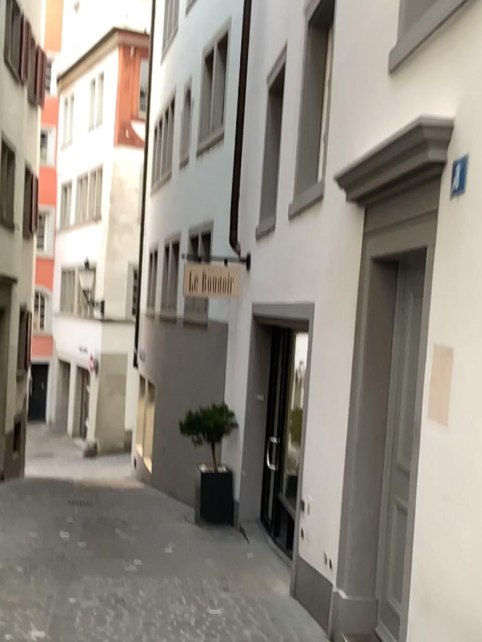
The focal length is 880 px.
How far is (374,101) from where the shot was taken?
499 centimetres

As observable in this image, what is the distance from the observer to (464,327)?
3.53 m

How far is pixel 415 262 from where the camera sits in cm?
444

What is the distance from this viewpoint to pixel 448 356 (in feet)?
12.2

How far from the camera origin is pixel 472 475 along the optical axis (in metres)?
3.33

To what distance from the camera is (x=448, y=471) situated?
11.8 feet

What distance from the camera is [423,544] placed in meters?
3.89
